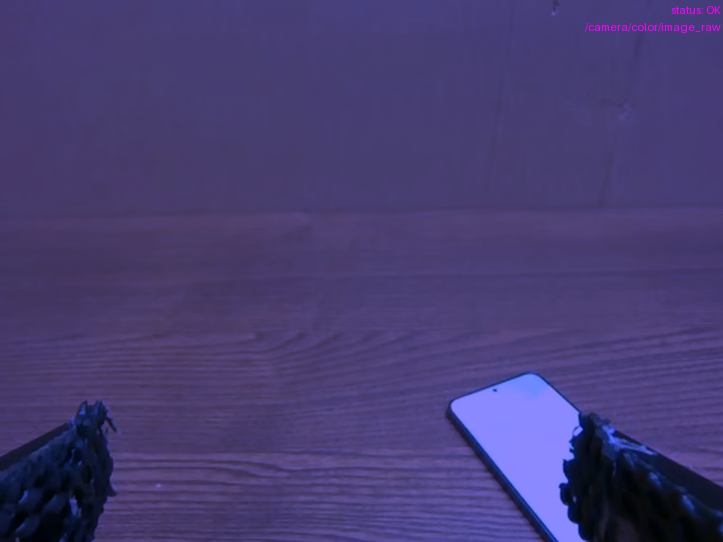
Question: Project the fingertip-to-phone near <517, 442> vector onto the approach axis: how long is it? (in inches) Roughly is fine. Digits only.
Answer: 6

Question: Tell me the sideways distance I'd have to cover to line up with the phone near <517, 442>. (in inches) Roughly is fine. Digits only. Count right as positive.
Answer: 4

